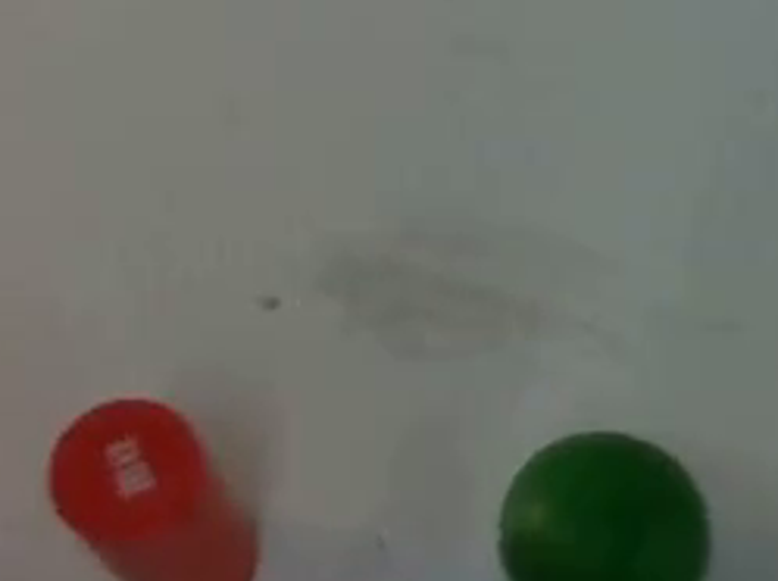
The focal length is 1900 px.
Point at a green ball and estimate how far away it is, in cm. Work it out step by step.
Location: (601, 510)
Endpoints: (501, 535), (707, 535)
Size in pixels = 707 - 501 = 206 px
Actual size ≈ 4.2 cm
Distance from the camera = focal length * actual size / size in pixels = 1900 * 4.2 / 206 = 38.7 cm
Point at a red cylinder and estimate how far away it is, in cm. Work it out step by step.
Location: (135, 491)
Endpoints: (103, 558), (208, 459)
Size in pixels = sqrt((208 - 103)^2 + (558 - 459)^2) = 144 px
Actual size ≈ 2.6 cm
Distance from the camera = focal length * actual size / size in pixels = 1900 * 2.6 / 144 = 34.3 cm
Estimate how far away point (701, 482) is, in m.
0.43
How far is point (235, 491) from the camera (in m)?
0.42
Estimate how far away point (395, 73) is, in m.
0.47
